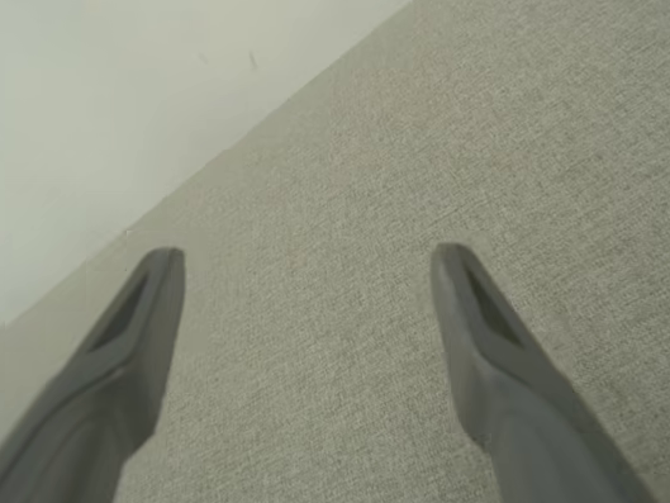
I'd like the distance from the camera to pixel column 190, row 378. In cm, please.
About 29.2cm.
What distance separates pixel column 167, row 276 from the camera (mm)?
It's roughly 102mm from the lens.
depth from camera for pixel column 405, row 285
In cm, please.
23.8cm from the camera.
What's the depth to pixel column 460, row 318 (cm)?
It's about 9.2cm away.
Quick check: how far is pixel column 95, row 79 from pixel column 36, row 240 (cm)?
I'd say 22.7cm.
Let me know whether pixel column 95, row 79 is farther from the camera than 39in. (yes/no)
no
